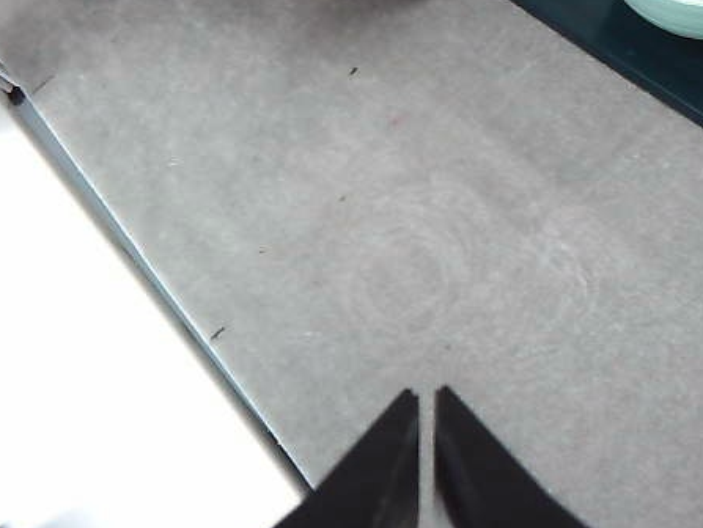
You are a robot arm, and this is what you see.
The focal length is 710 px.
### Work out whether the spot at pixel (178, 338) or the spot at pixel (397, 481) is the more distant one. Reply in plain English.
The spot at pixel (178, 338) is the farther one.

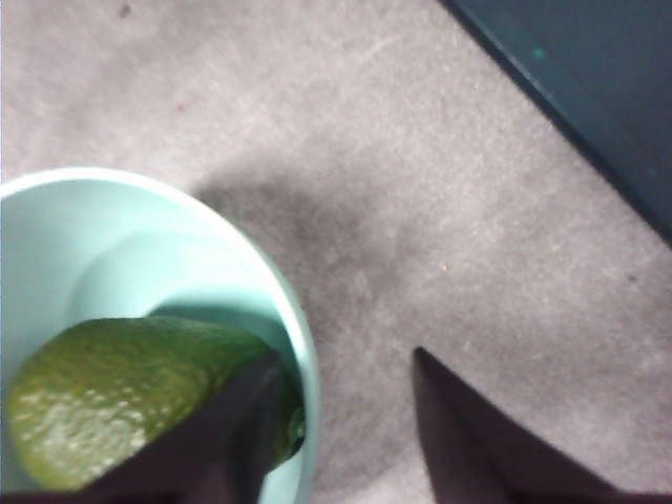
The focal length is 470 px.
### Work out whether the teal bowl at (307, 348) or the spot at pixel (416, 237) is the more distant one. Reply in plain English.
The spot at pixel (416, 237) is the farther one.

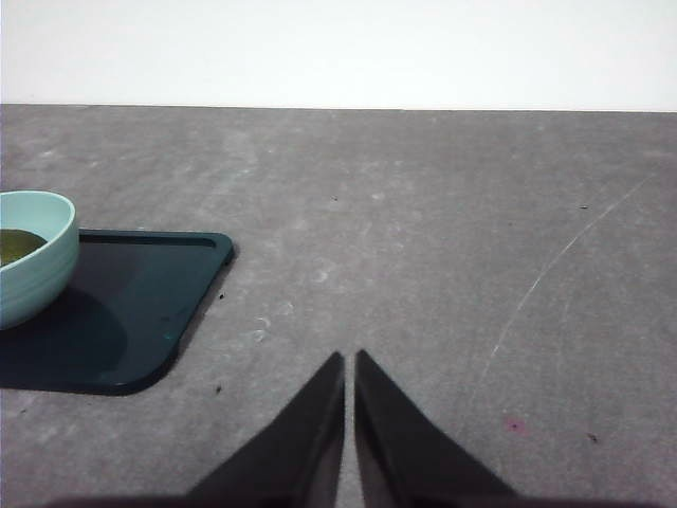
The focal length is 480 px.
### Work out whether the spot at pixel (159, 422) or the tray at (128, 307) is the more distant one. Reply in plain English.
The tray at (128, 307) is the farther one.

